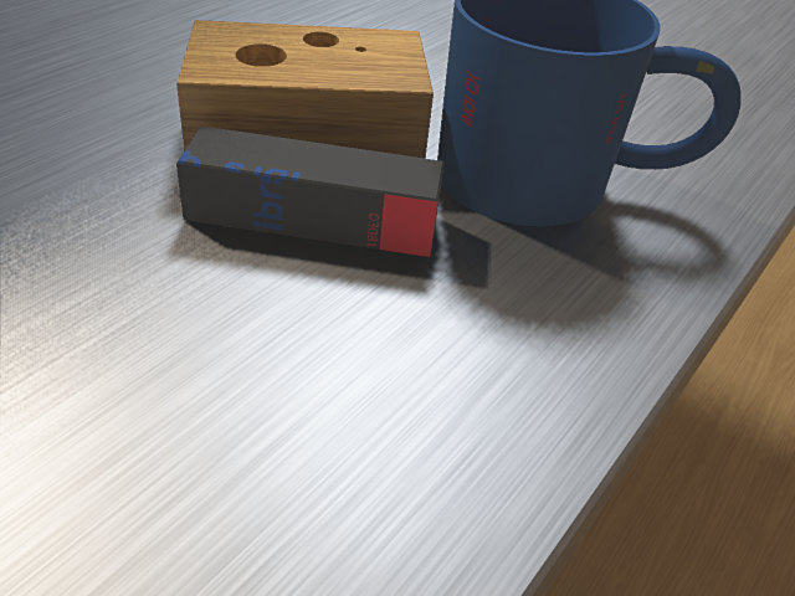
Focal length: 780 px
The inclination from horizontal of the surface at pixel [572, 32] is 89°.
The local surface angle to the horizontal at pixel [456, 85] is 89°.
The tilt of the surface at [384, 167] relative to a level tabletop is 0°.
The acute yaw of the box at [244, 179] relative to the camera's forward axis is 87°.
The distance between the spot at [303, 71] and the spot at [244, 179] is 2 inches.
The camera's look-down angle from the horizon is 42°.
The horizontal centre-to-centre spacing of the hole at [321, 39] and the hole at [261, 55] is 1 inch.
